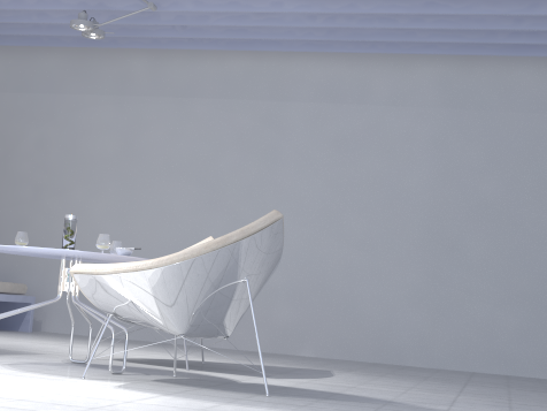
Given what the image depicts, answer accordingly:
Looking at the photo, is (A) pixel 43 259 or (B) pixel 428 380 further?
(A) pixel 43 259

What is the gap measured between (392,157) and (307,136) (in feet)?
2.44

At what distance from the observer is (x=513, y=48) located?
791cm

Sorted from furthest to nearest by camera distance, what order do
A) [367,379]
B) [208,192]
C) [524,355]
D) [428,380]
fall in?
[208,192] → [524,355] → [428,380] → [367,379]

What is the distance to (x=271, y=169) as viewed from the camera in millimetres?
8675

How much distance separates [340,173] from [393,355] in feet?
5.12

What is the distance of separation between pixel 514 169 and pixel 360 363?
6.53 feet

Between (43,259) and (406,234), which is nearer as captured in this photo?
(406,234)

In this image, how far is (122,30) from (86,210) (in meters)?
1.69

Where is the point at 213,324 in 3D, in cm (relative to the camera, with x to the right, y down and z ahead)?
(-25, 49, 424)

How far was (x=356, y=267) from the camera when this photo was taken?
8418 mm

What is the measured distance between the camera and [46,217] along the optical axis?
908 cm

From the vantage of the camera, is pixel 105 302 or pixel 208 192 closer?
pixel 105 302

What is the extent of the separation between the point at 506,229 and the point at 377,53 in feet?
5.95

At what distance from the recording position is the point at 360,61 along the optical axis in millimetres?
8619

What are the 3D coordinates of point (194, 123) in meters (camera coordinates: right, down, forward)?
(-0.69, -0.71, 8.88)

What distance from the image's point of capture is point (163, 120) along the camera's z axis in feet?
29.3

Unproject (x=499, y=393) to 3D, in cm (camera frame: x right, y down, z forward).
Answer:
(124, 103, 563)

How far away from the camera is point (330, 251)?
8.49 m

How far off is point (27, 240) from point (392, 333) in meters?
4.08

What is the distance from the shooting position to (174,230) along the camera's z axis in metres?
8.80

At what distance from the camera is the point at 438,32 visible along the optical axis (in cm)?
769

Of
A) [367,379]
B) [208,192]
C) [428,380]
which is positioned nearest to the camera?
[367,379]
